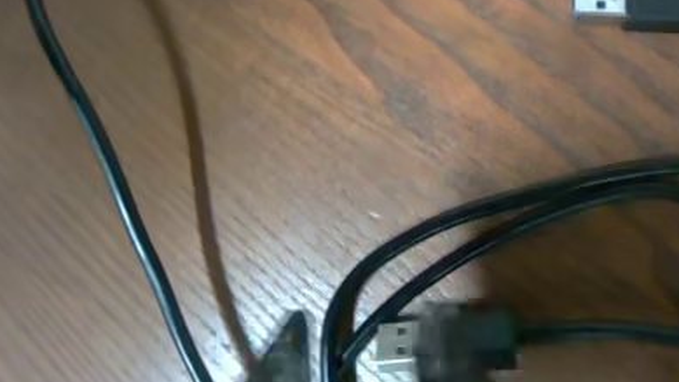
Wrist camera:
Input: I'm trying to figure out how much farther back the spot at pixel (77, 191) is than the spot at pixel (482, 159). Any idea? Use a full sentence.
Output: The depth gap between the spot at pixel (482, 159) and the farther spot at pixel (77, 191) is 33mm.
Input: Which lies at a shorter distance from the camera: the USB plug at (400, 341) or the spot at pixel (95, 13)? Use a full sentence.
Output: Of the two, the USB plug at (400, 341) and the spot at pixel (95, 13), the one nearest the camera is the USB plug at (400, 341).
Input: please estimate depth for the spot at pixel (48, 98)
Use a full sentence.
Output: From where the picture was taken, the spot at pixel (48, 98) is about 191mm away.
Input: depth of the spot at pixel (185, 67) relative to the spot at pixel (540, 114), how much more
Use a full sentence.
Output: The distance from the camera to the spot at pixel (185, 67) exceeds that to the spot at pixel (540, 114) by 31mm.
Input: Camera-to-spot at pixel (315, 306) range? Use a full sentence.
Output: The range from the camera to the spot at pixel (315, 306) is 158mm.
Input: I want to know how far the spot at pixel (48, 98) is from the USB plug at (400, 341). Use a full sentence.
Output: The actual distance between the spot at pixel (48, 98) and the USB plug at (400, 341) is close to 140mm.
